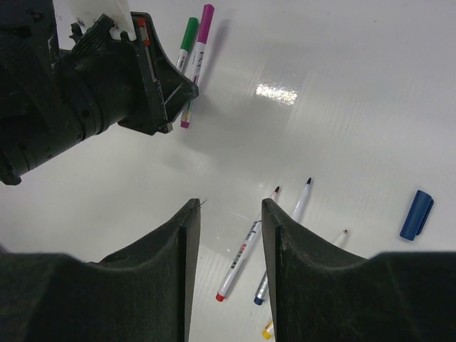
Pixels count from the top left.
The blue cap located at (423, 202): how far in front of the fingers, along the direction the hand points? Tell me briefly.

Approx. 0.042m.

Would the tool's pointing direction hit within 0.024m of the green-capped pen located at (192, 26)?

no

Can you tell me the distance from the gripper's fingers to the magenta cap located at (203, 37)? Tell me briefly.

Something like 0.244m.

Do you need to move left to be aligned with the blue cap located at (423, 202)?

no

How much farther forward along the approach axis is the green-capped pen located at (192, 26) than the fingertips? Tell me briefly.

Estimated 0.280m.

